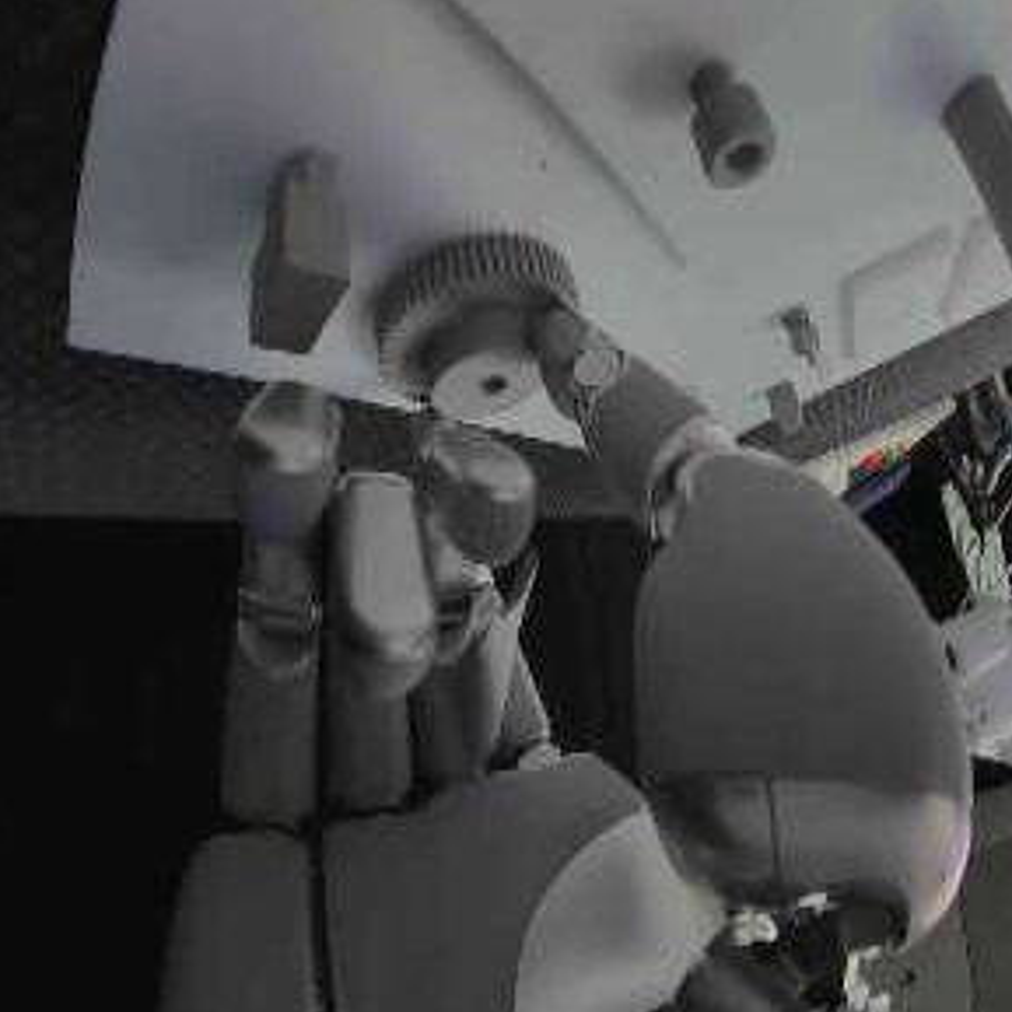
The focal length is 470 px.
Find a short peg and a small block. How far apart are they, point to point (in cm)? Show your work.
Short peg: pixel (730, 117), depth: about 6.2 cm
Small block: pixel (299, 243), depth: about 6.6 cm
Gap across the image: about 7.0 cm
Depth gap = 6.6 - 6.2 = 0.4 cm
Distance = sqrt(gap across the image^2 + depth gap^2) = sqrt(7.0^2 + 0.4^2) = 7.0 cm
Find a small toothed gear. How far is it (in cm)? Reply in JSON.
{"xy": [477, 313], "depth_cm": 11.6}
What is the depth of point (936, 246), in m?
0.15
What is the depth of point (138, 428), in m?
0.13
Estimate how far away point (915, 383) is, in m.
0.40
